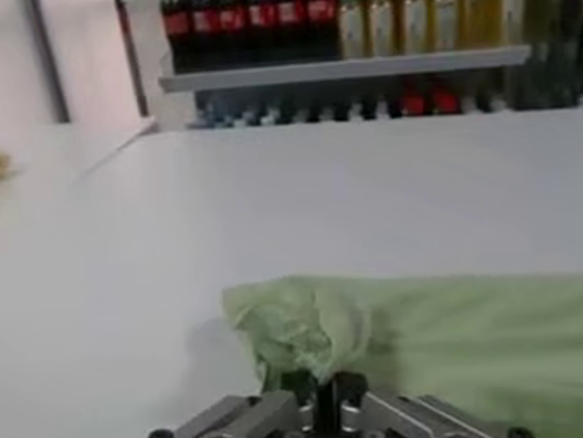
- Tell me the distance between the camera and the spot at (331, 71). Report lengths in centimetres. No need to be exact. Reply in plain English.
- The spot at (331, 71) sits about 133 cm away.
- Do you think the spot at (187, 35) or the spot at (266, 129) is closer to the camera? Reply in plain English.
- Closer: the spot at (266, 129)
- i need the depth for the spot at (364, 189)
Report lengths in centimetres. No need to be exact. Reply in plain English.
- Around 41 cm.
